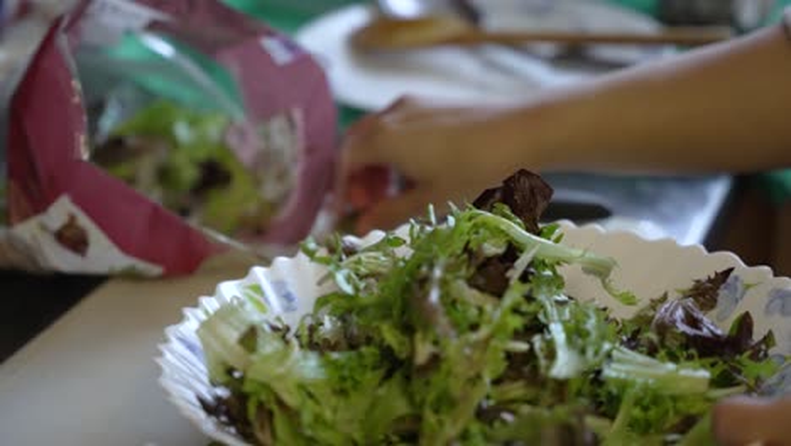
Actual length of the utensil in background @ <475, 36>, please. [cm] Approximately 28.0 centimetres.
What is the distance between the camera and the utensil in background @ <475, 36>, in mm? 1332 millimetres.
